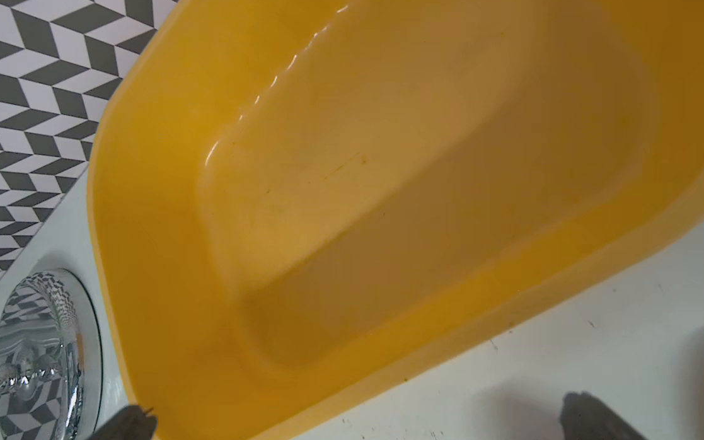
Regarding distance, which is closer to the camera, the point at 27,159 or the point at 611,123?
the point at 611,123

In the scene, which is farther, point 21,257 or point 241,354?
point 21,257

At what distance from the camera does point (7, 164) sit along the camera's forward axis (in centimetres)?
32.4

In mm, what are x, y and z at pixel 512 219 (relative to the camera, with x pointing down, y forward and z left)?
(-1, 175, -65)

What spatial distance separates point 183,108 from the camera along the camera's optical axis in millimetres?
234

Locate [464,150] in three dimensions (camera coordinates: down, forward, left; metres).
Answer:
(-0.029, 0.185, -0.049)

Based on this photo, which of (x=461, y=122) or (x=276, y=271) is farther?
(x=276, y=271)

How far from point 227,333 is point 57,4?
207 millimetres

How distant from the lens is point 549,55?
0.548 ft

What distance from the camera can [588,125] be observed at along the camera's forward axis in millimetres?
160

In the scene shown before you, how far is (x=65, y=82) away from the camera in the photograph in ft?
0.91

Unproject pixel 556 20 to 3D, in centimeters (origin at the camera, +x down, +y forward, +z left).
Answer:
(-7.5, 16.5, -8.1)

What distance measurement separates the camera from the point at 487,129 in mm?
180

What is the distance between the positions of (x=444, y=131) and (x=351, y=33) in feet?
0.24

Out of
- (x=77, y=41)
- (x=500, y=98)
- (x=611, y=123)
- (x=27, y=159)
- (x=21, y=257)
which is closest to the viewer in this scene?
(x=611, y=123)

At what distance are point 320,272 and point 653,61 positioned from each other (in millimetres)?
162

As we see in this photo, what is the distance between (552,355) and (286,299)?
0.13 m

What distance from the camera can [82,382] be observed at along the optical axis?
334 mm

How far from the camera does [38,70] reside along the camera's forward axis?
0.26 meters

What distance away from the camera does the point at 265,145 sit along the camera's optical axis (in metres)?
0.24

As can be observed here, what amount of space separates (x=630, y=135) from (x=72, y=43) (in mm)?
308

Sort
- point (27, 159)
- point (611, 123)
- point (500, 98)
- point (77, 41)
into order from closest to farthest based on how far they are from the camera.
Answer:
point (611, 123), point (500, 98), point (77, 41), point (27, 159)

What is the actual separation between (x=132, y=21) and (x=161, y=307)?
17.3 centimetres
